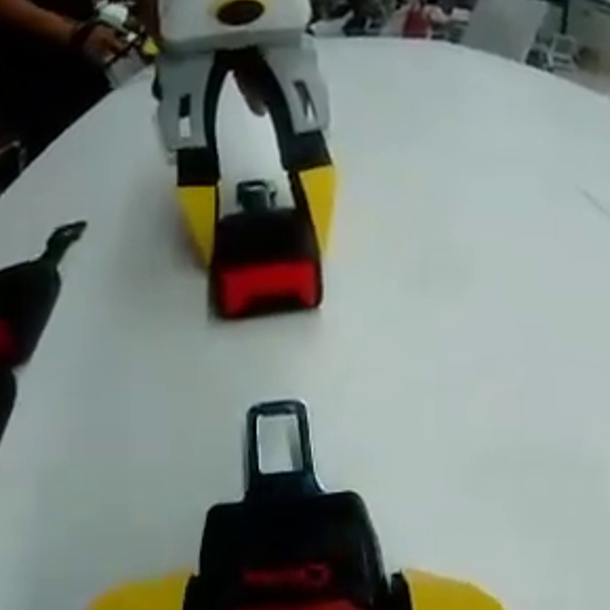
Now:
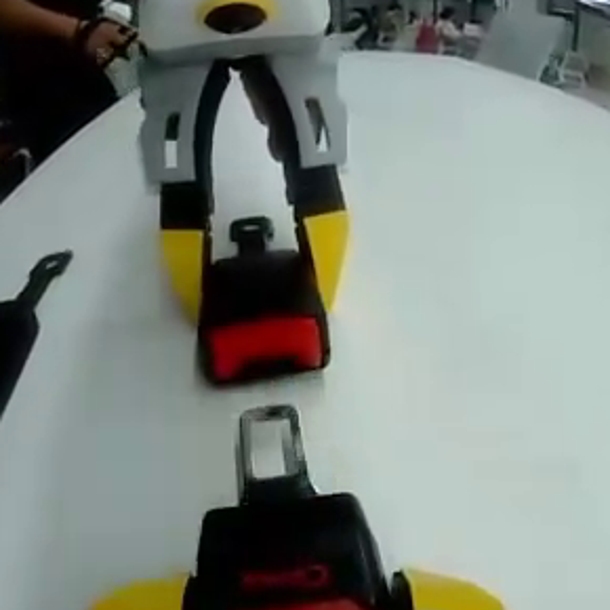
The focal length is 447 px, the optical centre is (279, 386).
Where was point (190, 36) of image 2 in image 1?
[202, 28]
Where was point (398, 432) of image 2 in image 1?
[392, 350]
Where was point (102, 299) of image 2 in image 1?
[118, 258]
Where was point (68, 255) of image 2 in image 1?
[82, 224]
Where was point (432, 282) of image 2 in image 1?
[419, 234]
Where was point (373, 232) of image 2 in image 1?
[364, 195]
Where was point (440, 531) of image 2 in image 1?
[434, 427]
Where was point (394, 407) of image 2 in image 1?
[388, 330]
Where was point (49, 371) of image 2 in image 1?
[73, 318]
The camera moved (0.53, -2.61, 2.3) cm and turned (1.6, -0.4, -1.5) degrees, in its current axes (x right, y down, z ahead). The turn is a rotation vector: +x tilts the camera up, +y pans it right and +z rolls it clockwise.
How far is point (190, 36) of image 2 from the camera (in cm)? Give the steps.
In image 1: (202, 28)
Lens distortion: too large to triangulate
Depth ≈ 13.1 cm
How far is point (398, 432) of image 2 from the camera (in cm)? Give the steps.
In image 1: (392, 350)
Lens distortion: small
Without the rotation = (392, 350) rotated by (-1.6, 0.4, 1.5) degrees = (396, 365)
Parallax in y = 365 - 432 = -67 px
Pixels from centre = 365 - 386 = -21 px
Depth = (focal length * move down - pixels from centre * move ahead) / parallax = (447 * (-2.61) - (-21) * 2.3) / (-67) = (-1166.67 - (-48.3)) / (-67) = -1118.37 / (-67) = 16.7 cm
